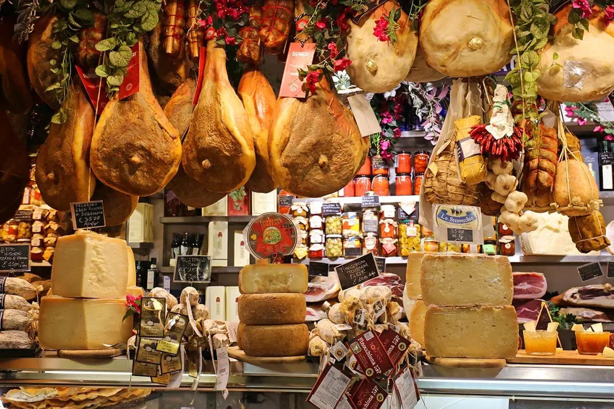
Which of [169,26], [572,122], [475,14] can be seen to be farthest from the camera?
[572,122]

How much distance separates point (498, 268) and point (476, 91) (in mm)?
672

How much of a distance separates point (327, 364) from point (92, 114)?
1.29m

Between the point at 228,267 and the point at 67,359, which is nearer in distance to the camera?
the point at 67,359

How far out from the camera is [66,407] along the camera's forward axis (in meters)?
2.51

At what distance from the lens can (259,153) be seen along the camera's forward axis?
2.25 meters

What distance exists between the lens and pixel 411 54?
2146 millimetres

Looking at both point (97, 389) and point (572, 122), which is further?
point (572, 122)

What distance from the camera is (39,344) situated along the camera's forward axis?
93.1 inches

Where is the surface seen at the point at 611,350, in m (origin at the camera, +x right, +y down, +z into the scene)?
(1.28, 0.61, 2.57)

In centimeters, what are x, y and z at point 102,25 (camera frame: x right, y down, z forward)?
(-79, -69, 235)

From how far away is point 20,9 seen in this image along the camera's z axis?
2.33 meters

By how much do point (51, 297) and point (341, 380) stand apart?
1119 mm

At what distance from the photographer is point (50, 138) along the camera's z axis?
235 centimetres

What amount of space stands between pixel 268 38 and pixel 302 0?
20 centimetres

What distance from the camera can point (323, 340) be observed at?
7.34ft

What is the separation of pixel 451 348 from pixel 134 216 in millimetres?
3694

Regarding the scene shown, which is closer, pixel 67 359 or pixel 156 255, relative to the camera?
pixel 67 359

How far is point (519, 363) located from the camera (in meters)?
2.32

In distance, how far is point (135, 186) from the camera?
7.38 ft

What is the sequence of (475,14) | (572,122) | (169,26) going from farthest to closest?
1. (572,122)
2. (169,26)
3. (475,14)

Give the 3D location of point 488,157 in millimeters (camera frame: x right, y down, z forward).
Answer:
(613, -158, 2066)

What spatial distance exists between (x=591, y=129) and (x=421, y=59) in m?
3.18
